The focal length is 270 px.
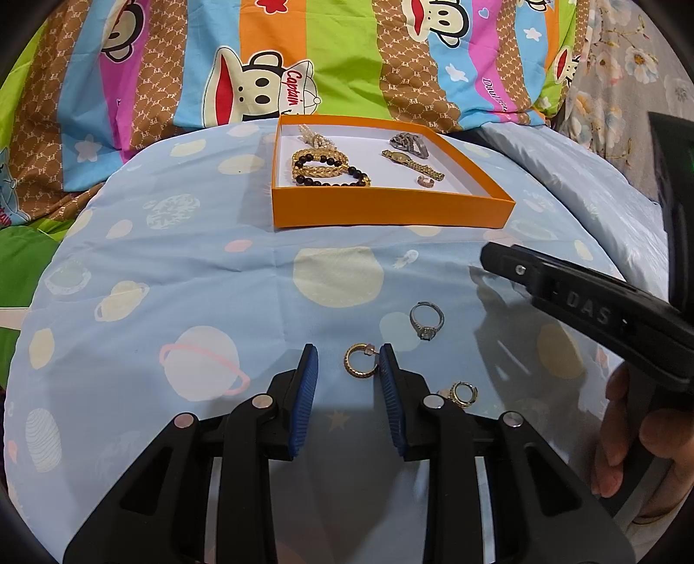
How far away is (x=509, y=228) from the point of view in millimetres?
226

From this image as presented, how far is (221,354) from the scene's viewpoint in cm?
12.0

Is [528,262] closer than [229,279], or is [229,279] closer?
[528,262]

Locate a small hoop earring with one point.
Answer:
(426,181)

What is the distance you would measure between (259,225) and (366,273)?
0.281ft

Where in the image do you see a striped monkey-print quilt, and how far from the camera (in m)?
[260, 65], 0.339 m

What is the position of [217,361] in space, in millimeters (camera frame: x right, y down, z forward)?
(-64, 39, 117)

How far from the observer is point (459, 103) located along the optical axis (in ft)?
1.411

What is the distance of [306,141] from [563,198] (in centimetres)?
40.2

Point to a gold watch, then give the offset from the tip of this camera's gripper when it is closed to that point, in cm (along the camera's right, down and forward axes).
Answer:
[412, 165], offset (7.5, -16.7, 14.8)

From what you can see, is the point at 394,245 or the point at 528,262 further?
the point at 394,245

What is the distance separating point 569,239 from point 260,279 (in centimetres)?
34.2

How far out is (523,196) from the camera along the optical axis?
289mm

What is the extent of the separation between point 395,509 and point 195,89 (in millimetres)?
584

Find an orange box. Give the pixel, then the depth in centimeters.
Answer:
(391, 208), 18.6 centimeters

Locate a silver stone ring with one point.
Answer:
[427,321]

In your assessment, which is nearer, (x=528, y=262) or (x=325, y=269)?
(x=528, y=262)

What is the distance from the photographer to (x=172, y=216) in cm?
18.3

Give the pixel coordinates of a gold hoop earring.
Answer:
(358, 362)

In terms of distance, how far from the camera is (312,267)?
163mm

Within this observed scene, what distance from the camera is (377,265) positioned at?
169mm

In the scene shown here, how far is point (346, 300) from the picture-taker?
0.150 meters

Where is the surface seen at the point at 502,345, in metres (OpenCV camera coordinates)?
(0.095, 0.039, 0.140)
